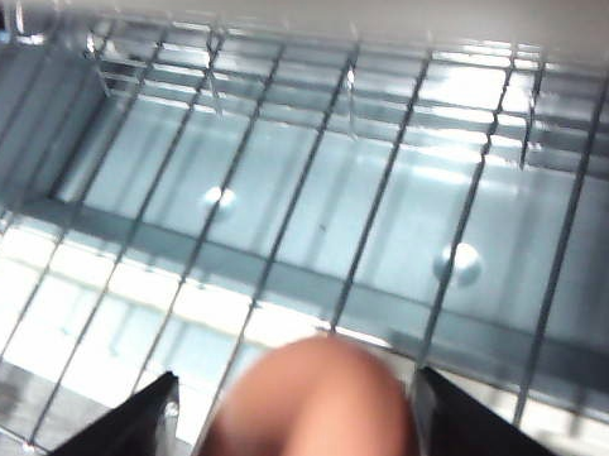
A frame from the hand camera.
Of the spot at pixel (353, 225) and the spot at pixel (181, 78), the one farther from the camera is the spot at pixel (181, 78).
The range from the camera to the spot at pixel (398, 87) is 21cm.
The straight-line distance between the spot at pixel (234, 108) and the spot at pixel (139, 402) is 17cm.
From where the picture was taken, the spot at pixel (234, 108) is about 25cm away.
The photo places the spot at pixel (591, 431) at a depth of 16cm.
